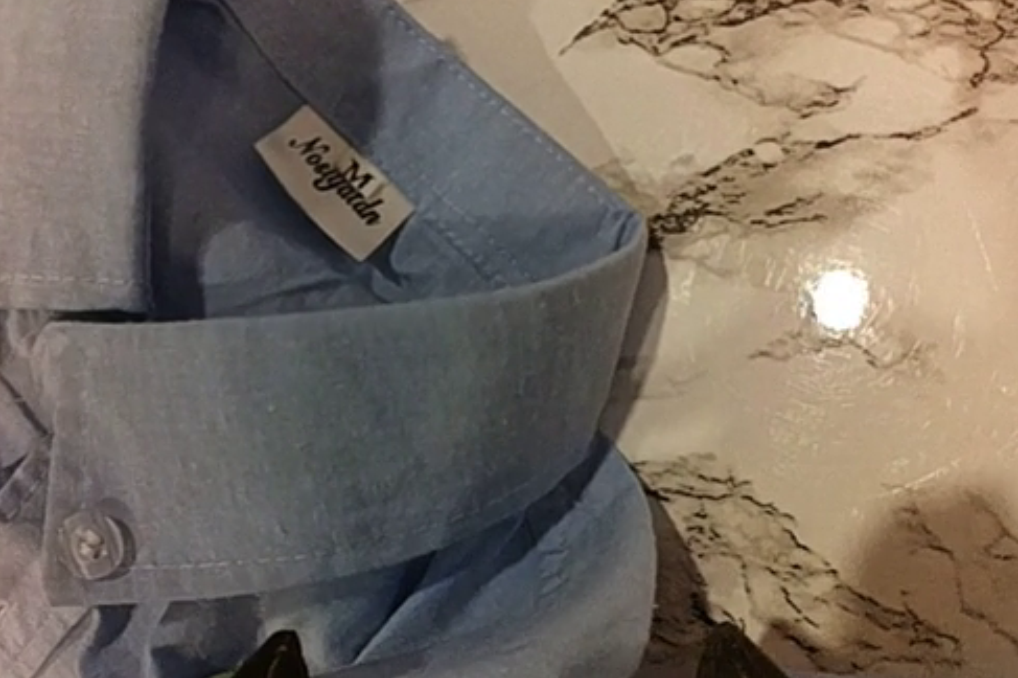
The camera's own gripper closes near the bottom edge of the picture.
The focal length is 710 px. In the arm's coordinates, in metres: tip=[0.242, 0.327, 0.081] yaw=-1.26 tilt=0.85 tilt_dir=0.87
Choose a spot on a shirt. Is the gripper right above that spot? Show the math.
Shirt: pixel (182, 432)
Where the gripper would land: (503, 665)
Error right in the image ~ -0.032 m
Error up in the image ~ 0.033 m
Image right, in the arm's axes = (cos(yaw), sin(yaw)) = (cos(-1.26), sin(-1.26)) = (0.306, -0.952)
Image up, in the arm's axes = (-sin(yaw), cos(yaw)) = (0.952, 0.306)
Move = error right * image right + error up * image up = -0.032 * (0.306, -0.952) + 0.033 * (0.952, 0.306) = (0.022, 0.041) m
Goal = tip + move = (0.242, 0.327) + (0.022, 0.041) = (0.264, 0.368) m
Length of the move = sqrt(0.022**2 + 0.041**2) = 0.047 m
Lined up (within 0.02 m)? 0.047 >= 0.02, so no
